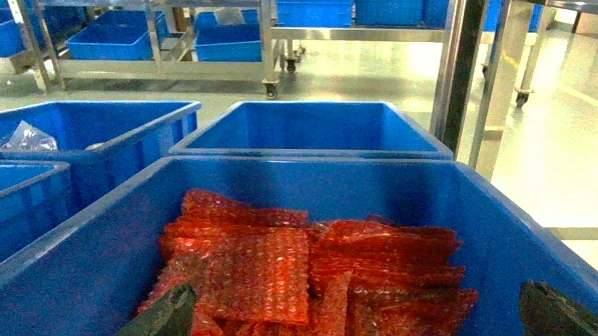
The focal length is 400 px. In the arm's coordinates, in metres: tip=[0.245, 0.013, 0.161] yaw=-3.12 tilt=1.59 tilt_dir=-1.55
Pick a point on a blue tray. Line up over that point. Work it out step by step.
Blue tray: pixel (72, 288)
Going straight down, the gripper lands: below the picture
Gap right in the picture ≈ -0.179 m
Gap up in the picture ≈ 0.135 m
Picture right, in the arm's axes = (cos(yaw), sin(yaw)) = (cos(-3.12), sin(-3.12)) = (-1.000, -0.022)
Picture up, in the arm's axes = (-sin(yaw), cos(yaw)) = (0.022, -1.000)
Move = gap right × picture right + gap up × picture up = -0.179 × (-1.000, -0.022) + 0.135 × (0.022, -1.000) = (0.182, -0.131) m
Target = tip + move = (0.245, 0.013) + (0.182, -0.131) = (0.427, -0.118) m
Distance to move = √(0.182² + (-0.131)²) = 0.224 m
Lined up before moving (within 0.02 m)? 0.224 ≥ 0.02, so no
